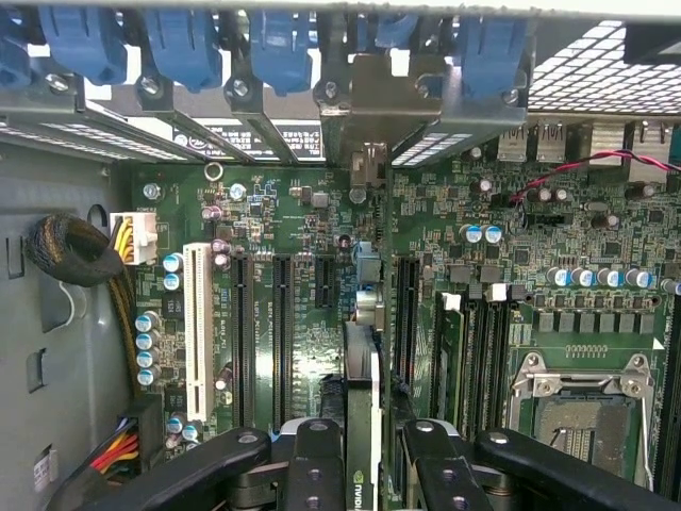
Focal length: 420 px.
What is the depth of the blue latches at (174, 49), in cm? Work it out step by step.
Actual size ~ 1.2 cm
Opposite edges: (152, 55), (213, 41)
Size in pixels = sqrt((213 - 152)**2 + (55 - 41)**2) = 63 px
Depth = focal length * actual size / size in pixels = 420 * 1.2 / 63 = 8.0 cm
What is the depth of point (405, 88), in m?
0.094
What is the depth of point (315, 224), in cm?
20.6
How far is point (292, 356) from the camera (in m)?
0.213
